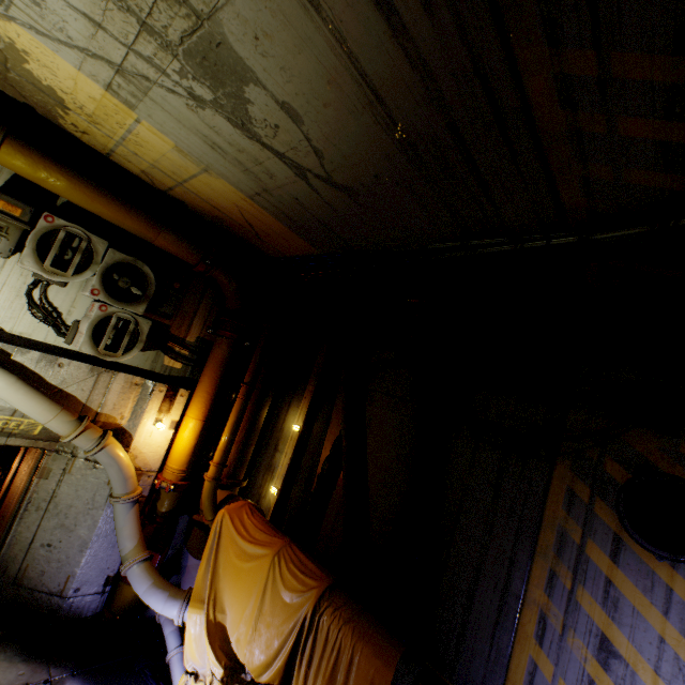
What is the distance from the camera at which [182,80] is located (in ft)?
10.6

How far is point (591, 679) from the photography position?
11.5ft

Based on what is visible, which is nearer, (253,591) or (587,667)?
(587,667)

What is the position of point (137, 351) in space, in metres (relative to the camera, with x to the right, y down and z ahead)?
(-3.40, 0.15, 5.68)

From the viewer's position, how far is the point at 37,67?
3.76 m

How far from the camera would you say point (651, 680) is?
3.27 m

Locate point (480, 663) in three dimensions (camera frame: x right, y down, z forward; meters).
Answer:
(1.66, 3.87, 4.14)

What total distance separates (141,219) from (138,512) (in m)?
4.85

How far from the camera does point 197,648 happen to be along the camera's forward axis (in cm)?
503

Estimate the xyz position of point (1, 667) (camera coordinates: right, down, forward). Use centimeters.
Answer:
(-457, 436, 459)

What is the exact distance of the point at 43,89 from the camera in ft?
13.5

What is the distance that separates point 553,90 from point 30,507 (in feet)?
28.0

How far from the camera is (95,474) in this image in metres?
5.82

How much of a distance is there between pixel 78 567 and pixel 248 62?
24.7ft

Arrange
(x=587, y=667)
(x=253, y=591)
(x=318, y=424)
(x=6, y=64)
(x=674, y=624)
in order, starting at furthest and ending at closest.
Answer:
(x=318, y=424) → (x=253, y=591) → (x=6, y=64) → (x=587, y=667) → (x=674, y=624)

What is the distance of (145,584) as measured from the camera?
17.3 feet

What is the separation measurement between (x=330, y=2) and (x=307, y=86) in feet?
2.28

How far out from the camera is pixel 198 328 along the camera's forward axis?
22.8ft

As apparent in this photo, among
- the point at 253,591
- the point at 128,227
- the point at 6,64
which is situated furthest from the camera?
the point at 128,227

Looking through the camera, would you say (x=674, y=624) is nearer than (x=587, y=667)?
Yes

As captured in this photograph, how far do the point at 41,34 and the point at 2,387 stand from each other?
4.13m

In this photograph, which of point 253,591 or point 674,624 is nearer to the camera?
point 674,624

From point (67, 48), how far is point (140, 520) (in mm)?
6464
